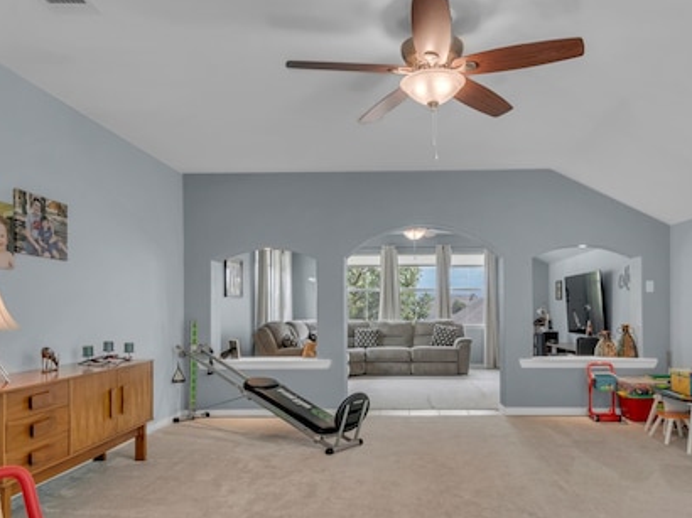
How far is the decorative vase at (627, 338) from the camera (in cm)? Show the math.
Opposite edges: (627, 323), (627, 357)
Real size ≈ 39.5 cm
Apparent size = 357 − 323 = 34 px
Focal length ≈ 510 px
Distance from the camera = focal length × real size ÷ apparent size = 510 × 39.5 ÷ 34 = 592.5 cm
